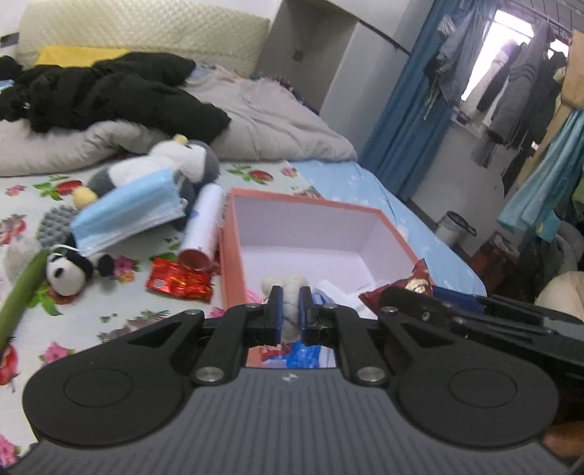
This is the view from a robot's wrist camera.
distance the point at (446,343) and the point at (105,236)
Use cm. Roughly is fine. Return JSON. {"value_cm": 41}
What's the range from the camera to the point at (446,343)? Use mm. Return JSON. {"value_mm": 68}
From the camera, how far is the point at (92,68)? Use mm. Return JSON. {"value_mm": 549}
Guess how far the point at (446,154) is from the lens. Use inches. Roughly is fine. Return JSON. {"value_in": 81}
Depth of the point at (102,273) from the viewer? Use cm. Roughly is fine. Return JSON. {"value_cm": 32}
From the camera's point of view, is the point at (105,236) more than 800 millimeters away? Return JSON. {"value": false}
